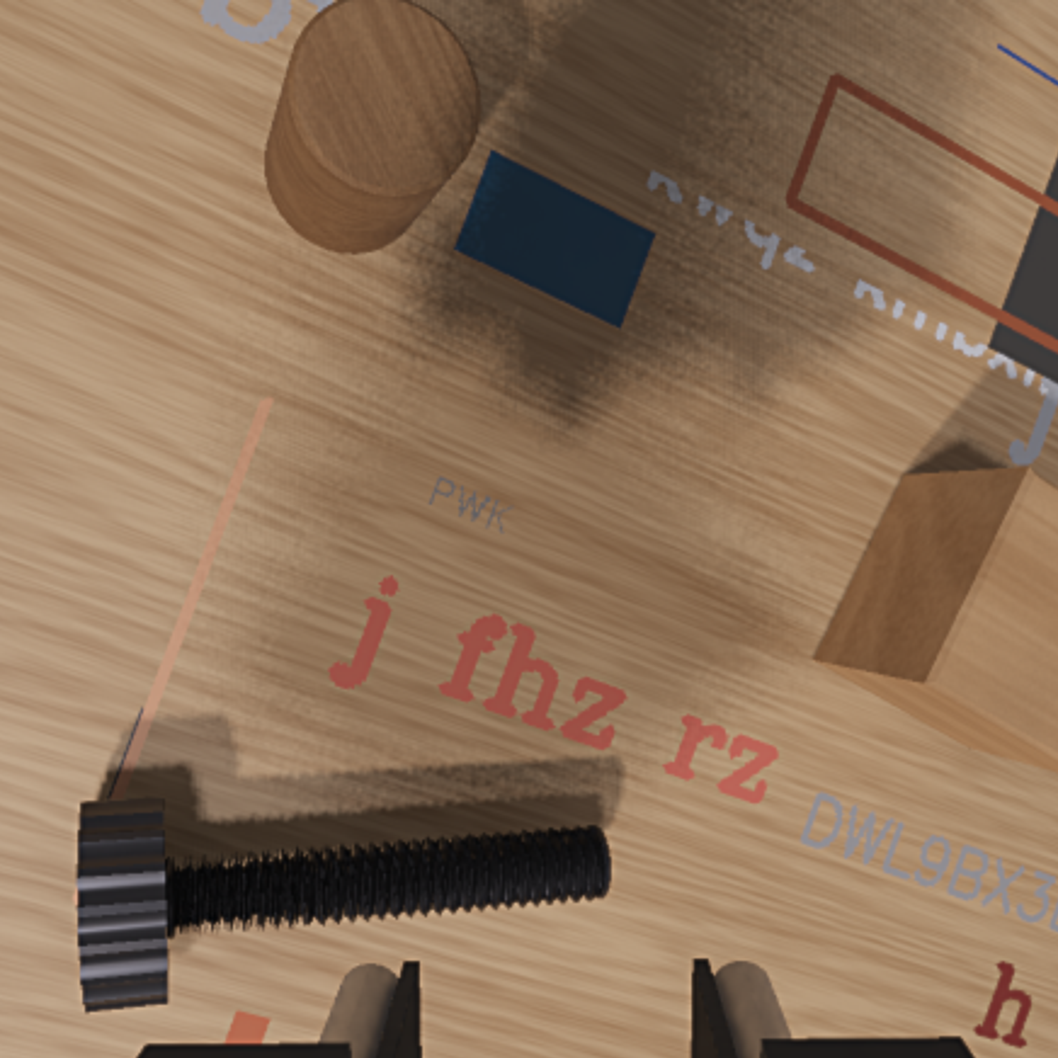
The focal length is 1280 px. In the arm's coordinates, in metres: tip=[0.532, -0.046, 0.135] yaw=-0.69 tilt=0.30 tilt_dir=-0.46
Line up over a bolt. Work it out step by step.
Bolt: pixel (292, 889)
Spot straight below the gripper: (354, 776)
Offset right in the picture ≈ -0.015 m
Offset up in the picture ≈ -0.016 m
Picture right, in the arm's axes = (cos(yaw), sin(yaw)) = (cos(-0.69), sin(-0.69)) = (0.771, -0.637)
Picture up, in the arm's axes = (-sin(yaw), cos(yaw)) = (0.637, 0.771)
Move = offset right × picture right + offset up × picture up = -0.015 × (0.771, -0.637) + (-0.016) × (0.637, 0.771) = (-0.022, -0.003) m
Target = tip + move = (0.532, -0.046) + (-0.022, -0.003) = (0.510, -0.049) m
Length of the move = √((-0.022)² + (-0.003)²) = 0.022 m
Already lined up (within 0.02 m)? 0.022 ≥ 0.02, so no
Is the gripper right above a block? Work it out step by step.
Block: pixel (1008, 617)
Spot straight below the gripper: (354, 776)
Offset right in the picture ≈ 0.125 m
Offset up in the picture ≈ 0.033 m
Picture right, in the arm's axes = (cos(yaw), sin(yaw)) = (cos(-0.69), sin(-0.69)) = (0.771, -0.637)
Picture up, in the arm's axes = (-sin(yaw), cos(yaw)) = (0.637, 0.771)
Move = offset right × picture right + offset up × picture up = 0.125 × (0.771, -0.637) + 0.033 × (0.637, 0.771) = (0.117, -0.054) m
Target = tip + move = (0.532, -0.046) + (0.117, -0.054) = (0.649, -0.100) m
Length of the move = √(0.117² + (-0.054)²) = 0.129 m
Lined up (within 0.02 m)? 0.129 ≥ 0.02, so no
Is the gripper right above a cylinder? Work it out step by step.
Cylinder: pixel (370, 122)
Spot straight below the gripper: (354, 776)
Offset right in the picture ≈ -0.002 m
Offset up in the picture ≈ 0.117 m
Picture right, in the arm's axes = (cos(yaw), sin(yaw)) = (cos(-0.69), sin(-0.69)) = (0.771, -0.637)
Picture up, in the arm's axes = (-sin(yaw), cos(yaw)) = (0.637, 0.771)
Move = offset right × picture right + offset up × picture up = -0.002 × (0.771, -0.637) + 0.117 × (0.637, 0.771) = (0.073, 0.091) m
Target = tip + move = (0.532, -0.046) + (0.073, 0.091) = (0.605, 0.045) m
Length of the move = √(0.073² + 0.091²) = 0.117 m
Lined up (within 0.02 m)? 0.117 ≥ 0.02, so no
